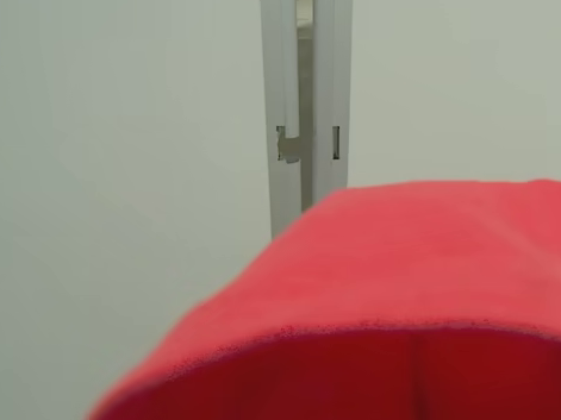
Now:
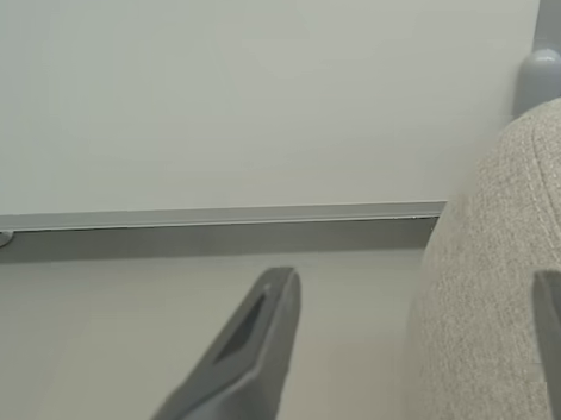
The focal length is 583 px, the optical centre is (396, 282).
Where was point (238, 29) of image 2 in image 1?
[69, 351]
